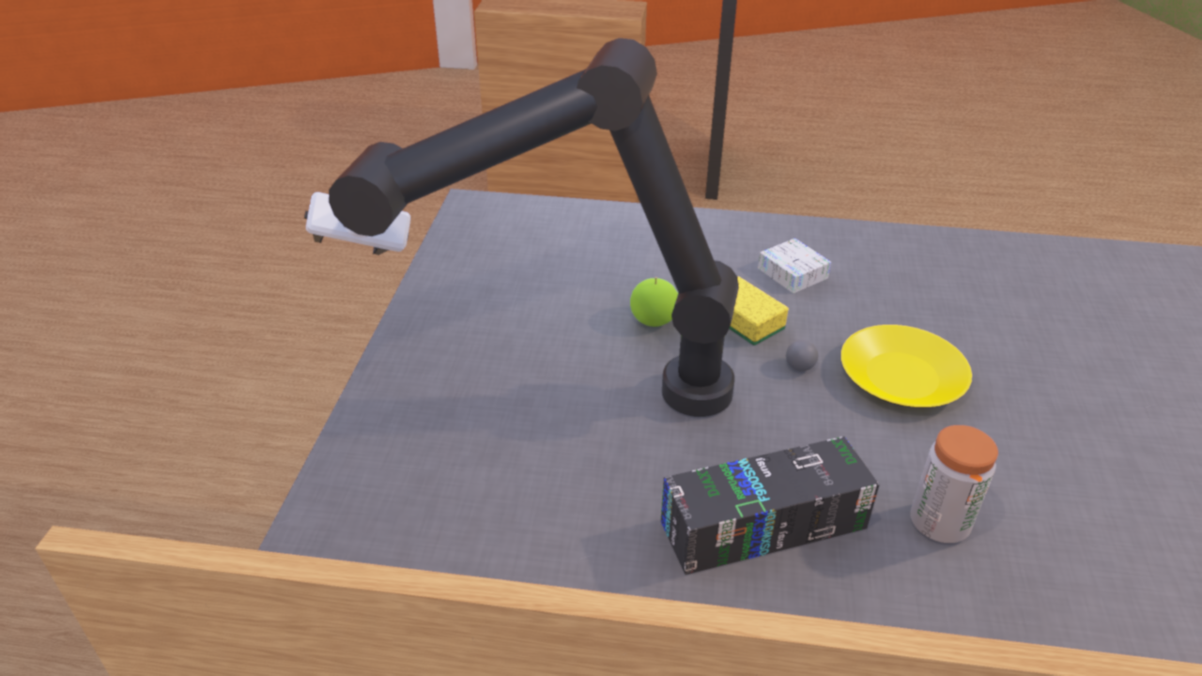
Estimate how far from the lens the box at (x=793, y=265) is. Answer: 51.1 inches.
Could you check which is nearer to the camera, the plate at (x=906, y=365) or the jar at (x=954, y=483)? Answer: The jar.
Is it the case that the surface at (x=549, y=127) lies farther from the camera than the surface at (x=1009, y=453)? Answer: No.
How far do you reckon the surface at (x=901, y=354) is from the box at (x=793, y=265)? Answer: 7.9 inches.
